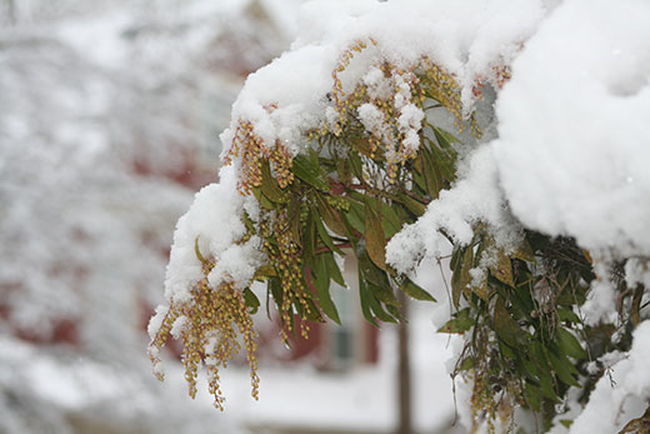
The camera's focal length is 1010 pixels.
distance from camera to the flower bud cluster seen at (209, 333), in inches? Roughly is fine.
Approximately 36 in
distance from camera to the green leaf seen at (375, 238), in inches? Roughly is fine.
Approximately 35 in
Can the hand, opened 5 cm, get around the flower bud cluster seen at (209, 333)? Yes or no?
No
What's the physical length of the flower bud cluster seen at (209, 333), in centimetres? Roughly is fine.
Approximately 13 cm
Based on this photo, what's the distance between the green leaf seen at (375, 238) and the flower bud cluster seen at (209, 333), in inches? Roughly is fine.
Approximately 7 in
